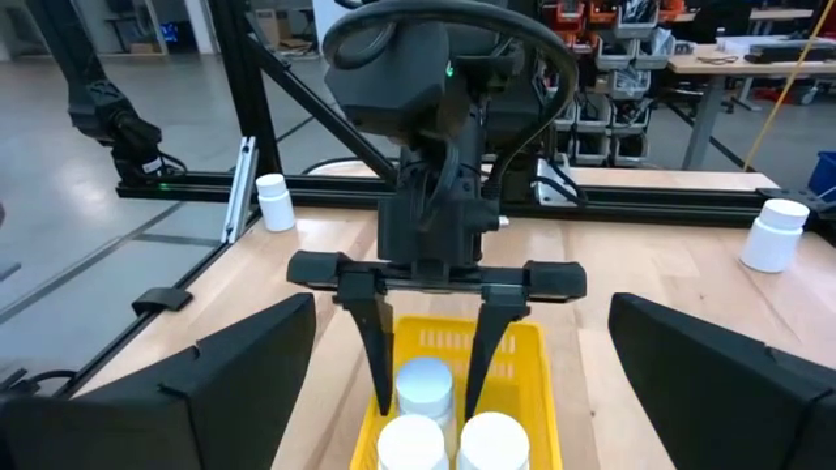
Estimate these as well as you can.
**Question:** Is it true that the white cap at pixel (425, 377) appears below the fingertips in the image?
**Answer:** Yep.

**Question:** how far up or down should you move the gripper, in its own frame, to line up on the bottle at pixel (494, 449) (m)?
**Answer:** For the arm to point straight at the bottle at pixel (494, 449), its up/down shift in the end effector's frame is 0.125 m down.

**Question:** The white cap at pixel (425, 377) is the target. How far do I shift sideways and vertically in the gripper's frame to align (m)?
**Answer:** To center the white cap at pixel (425, 377) on the tool axis, the gripper moves 0.007 m left and 0.118 m down.

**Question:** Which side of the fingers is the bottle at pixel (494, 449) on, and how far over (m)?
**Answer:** The left/right displacement of the bottle at pixel (494, 449) relative to the tool tip is 0.028 m right.

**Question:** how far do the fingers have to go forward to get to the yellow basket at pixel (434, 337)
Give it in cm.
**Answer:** Along the gripper's pointing direction, the yellow basket at pixel (434, 337) lies ahead of the fingertips by 18.4 cm.

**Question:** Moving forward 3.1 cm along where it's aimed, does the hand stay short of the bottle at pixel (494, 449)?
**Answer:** yep

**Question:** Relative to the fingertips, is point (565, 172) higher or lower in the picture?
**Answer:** Point (565, 172) is higher in the picture.

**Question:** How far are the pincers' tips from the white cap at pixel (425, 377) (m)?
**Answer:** The white cap at pixel (425, 377) sits 0.167 m from the gripper's fingertips.

